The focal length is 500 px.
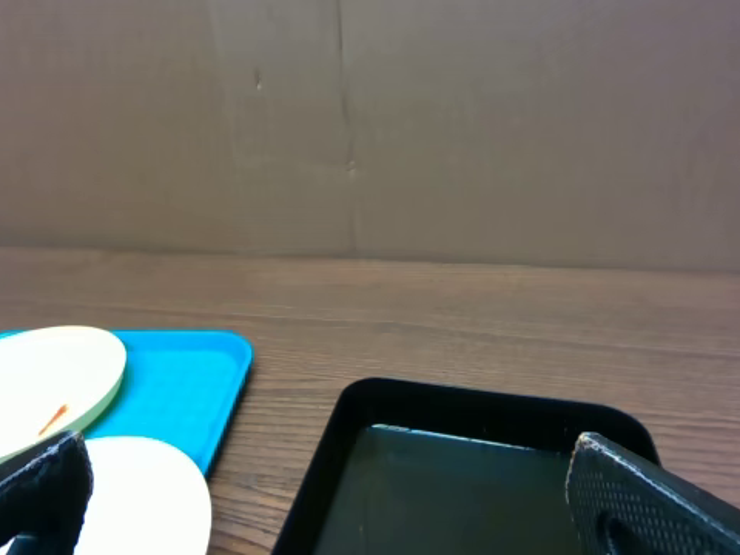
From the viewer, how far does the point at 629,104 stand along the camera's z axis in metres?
0.521

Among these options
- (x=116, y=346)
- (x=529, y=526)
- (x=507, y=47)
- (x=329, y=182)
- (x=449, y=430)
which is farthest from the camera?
(x=329, y=182)

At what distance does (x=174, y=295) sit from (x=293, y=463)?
12.48 inches

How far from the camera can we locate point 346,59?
0.548 meters

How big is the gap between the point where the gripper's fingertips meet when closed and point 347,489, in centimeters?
23.7

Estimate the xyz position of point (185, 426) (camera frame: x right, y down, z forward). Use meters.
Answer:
(-0.139, 0.112, 0.367)

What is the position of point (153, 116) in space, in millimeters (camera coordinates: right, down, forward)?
(-277, -207, 616)

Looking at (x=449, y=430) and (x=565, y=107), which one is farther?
(x=565, y=107)

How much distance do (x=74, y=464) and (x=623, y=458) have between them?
0.094m

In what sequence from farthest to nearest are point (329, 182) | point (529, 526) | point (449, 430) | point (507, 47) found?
point (329, 182), point (507, 47), point (449, 430), point (529, 526)

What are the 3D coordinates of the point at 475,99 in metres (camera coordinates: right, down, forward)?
(0.112, -0.191, 0.545)

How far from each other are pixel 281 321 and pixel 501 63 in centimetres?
34.9

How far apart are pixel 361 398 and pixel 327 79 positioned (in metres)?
0.375

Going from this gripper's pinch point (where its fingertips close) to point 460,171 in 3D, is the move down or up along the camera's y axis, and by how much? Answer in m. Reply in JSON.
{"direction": "up", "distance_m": 0.156}

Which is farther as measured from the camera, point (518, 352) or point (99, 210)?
point (99, 210)

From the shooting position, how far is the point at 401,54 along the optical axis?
537 millimetres

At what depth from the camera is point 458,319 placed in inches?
19.91

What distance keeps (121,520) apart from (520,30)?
537 millimetres

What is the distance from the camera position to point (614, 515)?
0.084m

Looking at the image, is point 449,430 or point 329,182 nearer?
point 449,430

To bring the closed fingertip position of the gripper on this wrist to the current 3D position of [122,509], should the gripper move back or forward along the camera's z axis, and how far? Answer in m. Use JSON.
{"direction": "forward", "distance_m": 0.190}

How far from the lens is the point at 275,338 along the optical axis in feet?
1.581

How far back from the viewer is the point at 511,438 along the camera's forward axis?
13.33 inches

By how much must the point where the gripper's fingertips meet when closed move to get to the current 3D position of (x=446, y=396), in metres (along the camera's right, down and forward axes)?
(0.058, 0.045, 0.244)

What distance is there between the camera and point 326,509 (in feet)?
0.963

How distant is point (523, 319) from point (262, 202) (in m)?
0.350

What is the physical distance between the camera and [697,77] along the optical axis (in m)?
0.500
